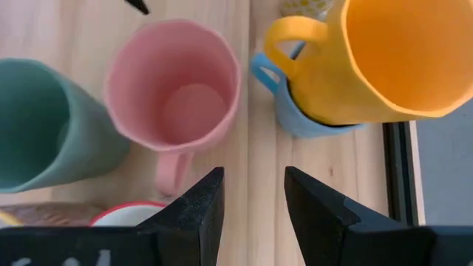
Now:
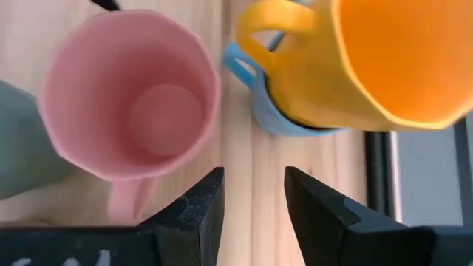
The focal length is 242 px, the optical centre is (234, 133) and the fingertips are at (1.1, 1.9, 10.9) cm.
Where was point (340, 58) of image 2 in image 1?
[349, 60]
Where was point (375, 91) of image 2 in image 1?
[381, 87]
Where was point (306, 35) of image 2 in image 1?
[321, 44]
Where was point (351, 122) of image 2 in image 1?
[362, 116]
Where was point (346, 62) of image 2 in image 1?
[353, 63]
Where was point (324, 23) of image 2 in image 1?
[335, 33]
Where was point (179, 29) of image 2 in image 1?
[212, 36]
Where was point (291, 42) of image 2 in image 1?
[309, 50]
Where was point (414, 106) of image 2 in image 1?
[418, 98]
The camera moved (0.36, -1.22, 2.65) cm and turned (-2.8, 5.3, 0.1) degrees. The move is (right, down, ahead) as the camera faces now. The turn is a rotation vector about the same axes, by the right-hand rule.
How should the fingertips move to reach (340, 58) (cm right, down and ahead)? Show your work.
Match in image 1: (349, 60)
Lens distortion: small, but there's too little parallax to triangulate reliably
Depth ≈ 9.6 cm
Right of the camera = (x − centre x) × depth / focal length = (340 − 234) × 9.6 / 242 = 4.2 cm
Down from the camera = (y − centre y) × depth / focal length = (58 − 133) × 9.6 / 242 = -3.0 cm
From the fingertips = (right, down, depth) − fingertips = (4.2, -3.0, 9.6) − (1.1, 1.9, 10.9) = (3.1, -4.9, -1.3) cm
Between the fingers? no
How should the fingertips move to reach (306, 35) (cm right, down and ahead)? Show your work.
Match in image 1: (321, 44)
Lens distortion: small
Corrected for the turn = (321, 44) rotated by (2.8, -5.3, -0.1) degrees = (298, 33)
Disparity in x = 298 − 306 = -8 px, too small to triangulate
Depth ≈ 11.0 cm
Right of the camera = (x − centre x) × depth / focal length = (306 − 234) × 11.0 / 242 = 3.3 cm
Down from the camera = (y − centre y) × depth / focal length = (35 − 133) × 11.0 / 242 = -4.5 cm
From the fingertips = (right, down, depth) − fingertips = (3.3, -4.5, 11.0) − (1.1, 1.9, 10.9) = (2.2, -6.4, 0.1) cm
Between the fingers? no
